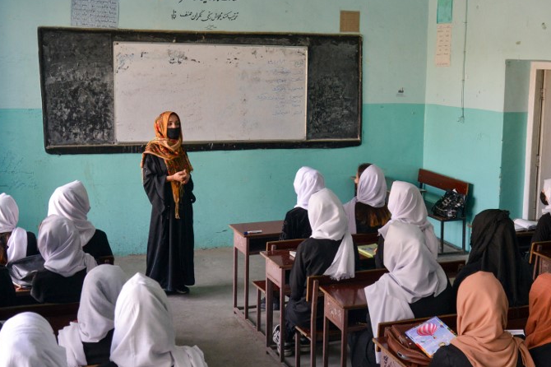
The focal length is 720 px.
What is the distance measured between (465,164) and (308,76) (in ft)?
6.23

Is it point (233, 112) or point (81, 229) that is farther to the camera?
point (233, 112)

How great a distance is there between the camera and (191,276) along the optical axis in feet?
20.4

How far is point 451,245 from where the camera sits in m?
7.85

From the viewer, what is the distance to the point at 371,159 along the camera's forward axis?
829 cm

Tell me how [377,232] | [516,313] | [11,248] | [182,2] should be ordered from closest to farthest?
1. [516,313]
2. [11,248]
3. [377,232]
4. [182,2]

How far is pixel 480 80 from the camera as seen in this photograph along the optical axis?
742 centimetres

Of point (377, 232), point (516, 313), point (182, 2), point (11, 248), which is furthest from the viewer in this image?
point (182, 2)

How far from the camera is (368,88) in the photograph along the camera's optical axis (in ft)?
26.8

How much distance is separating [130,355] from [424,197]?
6351 mm

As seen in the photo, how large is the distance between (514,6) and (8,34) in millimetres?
4747

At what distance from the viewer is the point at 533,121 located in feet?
23.5

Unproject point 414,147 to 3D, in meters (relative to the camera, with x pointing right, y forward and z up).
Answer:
(1.60, 8.42, 0.41)

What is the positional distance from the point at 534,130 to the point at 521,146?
198 mm

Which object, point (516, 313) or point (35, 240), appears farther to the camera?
point (35, 240)

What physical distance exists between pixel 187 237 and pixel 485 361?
3.72 metres

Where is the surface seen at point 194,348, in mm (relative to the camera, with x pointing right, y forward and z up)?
(-289, 2541, -589)

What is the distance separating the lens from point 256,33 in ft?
24.9

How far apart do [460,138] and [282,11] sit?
7.61ft

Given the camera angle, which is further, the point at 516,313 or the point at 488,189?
the point at 488,189

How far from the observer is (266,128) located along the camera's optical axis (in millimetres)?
7774

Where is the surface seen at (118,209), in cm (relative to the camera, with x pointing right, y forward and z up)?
(-161, 734, -27)

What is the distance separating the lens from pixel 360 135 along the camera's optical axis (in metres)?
8.18
